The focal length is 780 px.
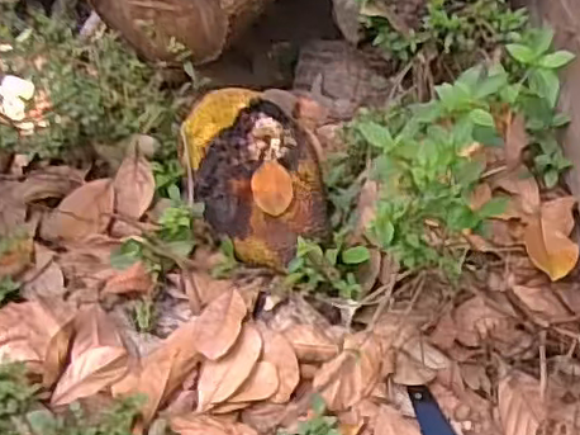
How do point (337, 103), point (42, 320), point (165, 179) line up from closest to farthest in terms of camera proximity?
1. point (42, 320)
2. point (165, 179)
3. point (337, 103)

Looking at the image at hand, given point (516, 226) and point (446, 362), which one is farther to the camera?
point (516, 226)

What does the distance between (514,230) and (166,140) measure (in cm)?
51.4

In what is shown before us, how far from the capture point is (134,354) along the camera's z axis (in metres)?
0.971

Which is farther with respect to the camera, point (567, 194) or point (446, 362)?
point (567, 194)

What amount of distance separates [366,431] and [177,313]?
310 millimetres

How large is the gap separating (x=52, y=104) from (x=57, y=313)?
33.3cm

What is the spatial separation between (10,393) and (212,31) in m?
0.564

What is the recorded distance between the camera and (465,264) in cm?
98.7

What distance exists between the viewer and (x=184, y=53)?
3.841 feet

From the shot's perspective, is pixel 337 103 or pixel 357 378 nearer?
pixel 357 378

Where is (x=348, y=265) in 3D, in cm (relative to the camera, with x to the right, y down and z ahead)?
(7.5, 6.2, 99.1)

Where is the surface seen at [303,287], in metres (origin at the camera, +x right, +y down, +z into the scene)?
(0.017, 0.088, 0.984)

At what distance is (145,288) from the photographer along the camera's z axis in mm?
1049

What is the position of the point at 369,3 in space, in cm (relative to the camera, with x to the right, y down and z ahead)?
(10.7, -27.9, 106.6)

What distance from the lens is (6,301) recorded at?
1.021 m

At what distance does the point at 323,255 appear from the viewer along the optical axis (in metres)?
0.951

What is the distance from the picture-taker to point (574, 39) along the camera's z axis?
1.087m

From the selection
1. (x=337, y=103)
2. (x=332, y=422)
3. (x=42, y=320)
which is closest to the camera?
(x=332, y=422)

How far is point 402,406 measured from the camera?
2.948 ft

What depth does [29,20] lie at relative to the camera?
155.2 centimetres

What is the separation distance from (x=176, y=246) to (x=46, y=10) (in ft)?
2.507

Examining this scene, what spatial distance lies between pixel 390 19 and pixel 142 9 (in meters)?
0.366
